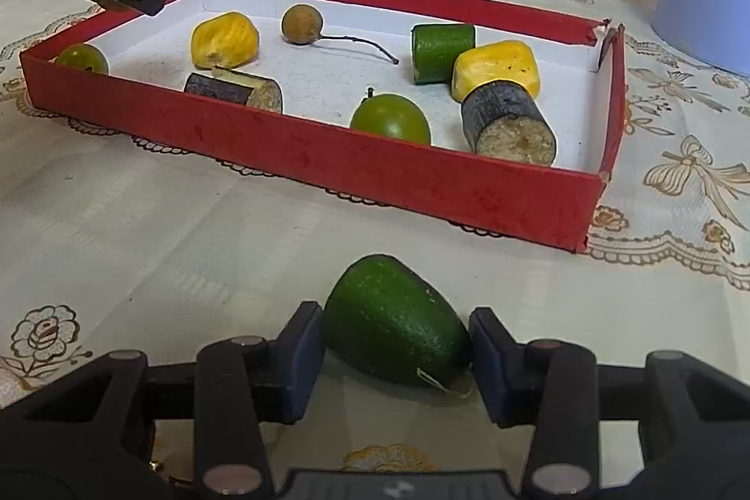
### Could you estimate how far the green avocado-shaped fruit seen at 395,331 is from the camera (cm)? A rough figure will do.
14 centimetres from the camera.

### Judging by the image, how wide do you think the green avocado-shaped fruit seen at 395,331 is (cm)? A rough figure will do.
roughly 4 centimetres

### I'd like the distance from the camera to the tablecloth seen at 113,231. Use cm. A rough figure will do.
Approximately 20 centimetres.

